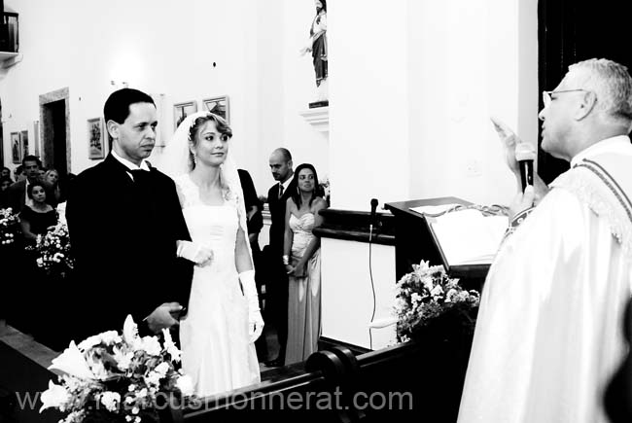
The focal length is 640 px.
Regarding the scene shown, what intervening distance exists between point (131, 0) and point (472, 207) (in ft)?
32.5

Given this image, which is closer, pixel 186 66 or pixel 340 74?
pixel 340 74

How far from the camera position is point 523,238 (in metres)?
2.10

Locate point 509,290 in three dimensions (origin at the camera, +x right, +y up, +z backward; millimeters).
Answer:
(624, -253, -2070)

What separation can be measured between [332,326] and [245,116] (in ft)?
14.4

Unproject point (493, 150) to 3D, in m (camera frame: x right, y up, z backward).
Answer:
(1.22, 0.42, -4.45)

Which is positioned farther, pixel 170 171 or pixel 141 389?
pixel 170 171

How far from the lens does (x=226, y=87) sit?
364 inches

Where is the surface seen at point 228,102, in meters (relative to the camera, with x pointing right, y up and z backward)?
(-1.24, 1.55, -9.16)

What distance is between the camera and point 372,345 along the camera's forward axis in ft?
16.1

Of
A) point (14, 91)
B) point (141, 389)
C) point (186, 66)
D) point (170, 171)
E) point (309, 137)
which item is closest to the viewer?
point (141, 389)

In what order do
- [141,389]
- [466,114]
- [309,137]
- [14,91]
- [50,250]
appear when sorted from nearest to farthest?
[141,389] < [466,114] < [50,250] < [309,137] < [14,91]

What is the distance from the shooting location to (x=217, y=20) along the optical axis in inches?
367

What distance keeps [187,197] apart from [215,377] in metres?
0.98

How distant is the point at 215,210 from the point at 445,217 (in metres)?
1.25

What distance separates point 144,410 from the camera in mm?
1800

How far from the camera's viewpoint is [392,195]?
4758mm

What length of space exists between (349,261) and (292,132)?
3616mm

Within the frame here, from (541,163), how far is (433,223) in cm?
137

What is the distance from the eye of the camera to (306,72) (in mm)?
8125

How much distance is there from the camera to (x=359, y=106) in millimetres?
4988

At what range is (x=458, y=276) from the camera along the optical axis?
9.95 ft

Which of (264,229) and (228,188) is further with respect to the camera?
(264,229)
